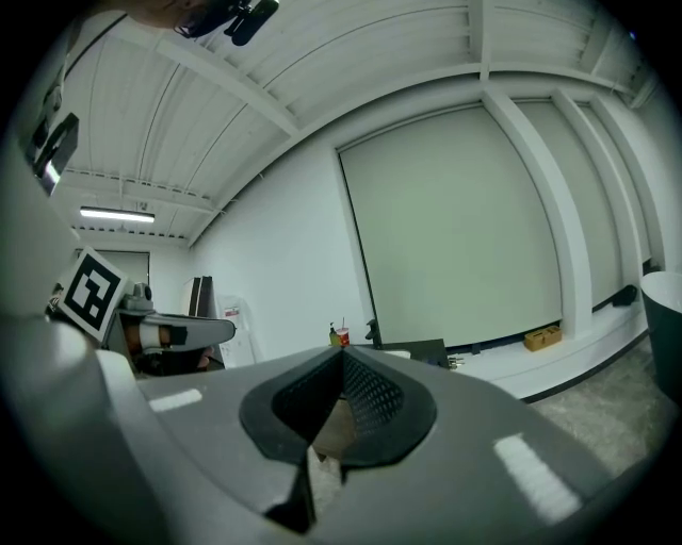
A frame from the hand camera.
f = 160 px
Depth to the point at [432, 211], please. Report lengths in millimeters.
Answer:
1070mm
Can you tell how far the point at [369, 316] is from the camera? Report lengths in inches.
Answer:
47.6in
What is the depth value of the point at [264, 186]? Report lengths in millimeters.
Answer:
1612mm
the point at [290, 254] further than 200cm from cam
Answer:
no
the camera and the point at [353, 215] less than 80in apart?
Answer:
yes
